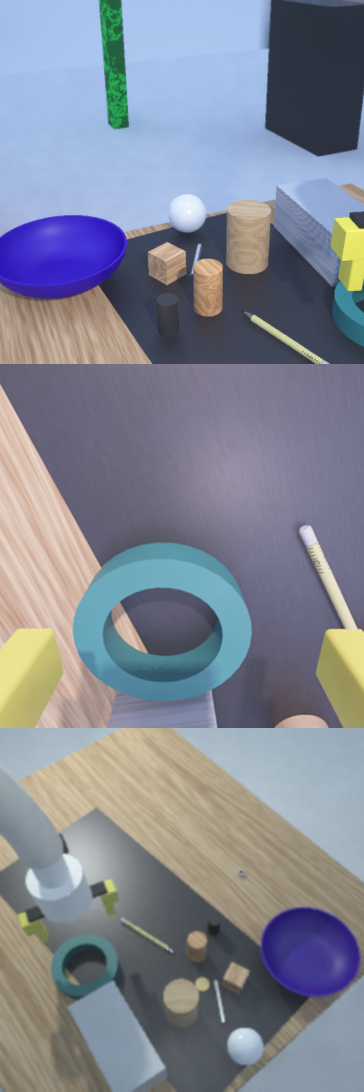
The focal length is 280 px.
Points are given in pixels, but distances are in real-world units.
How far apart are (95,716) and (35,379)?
0.820 ft

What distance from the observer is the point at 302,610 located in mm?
198

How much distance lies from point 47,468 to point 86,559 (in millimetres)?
59

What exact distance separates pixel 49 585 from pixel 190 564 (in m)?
0.101

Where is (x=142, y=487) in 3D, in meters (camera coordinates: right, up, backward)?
(-0.023, 0.034, -0.163)

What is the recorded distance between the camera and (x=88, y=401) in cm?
14.6

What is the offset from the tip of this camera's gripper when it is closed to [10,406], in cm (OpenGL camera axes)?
(-9.2, 11.2, -4.1)

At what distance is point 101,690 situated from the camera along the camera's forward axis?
0.748ft

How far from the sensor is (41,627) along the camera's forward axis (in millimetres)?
203

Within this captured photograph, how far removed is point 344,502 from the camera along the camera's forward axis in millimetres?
166

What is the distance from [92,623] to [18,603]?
0.208 feet

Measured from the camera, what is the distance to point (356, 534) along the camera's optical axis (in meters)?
0.175

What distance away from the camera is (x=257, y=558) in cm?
18.1

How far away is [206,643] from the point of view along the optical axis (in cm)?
20.4

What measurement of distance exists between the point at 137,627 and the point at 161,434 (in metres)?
0.132

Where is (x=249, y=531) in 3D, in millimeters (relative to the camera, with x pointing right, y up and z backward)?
(43, 9, -174)

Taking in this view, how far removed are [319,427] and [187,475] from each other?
0.253ft

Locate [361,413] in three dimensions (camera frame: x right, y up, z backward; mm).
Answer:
(97, 72, -147)

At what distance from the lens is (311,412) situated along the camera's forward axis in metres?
0.147
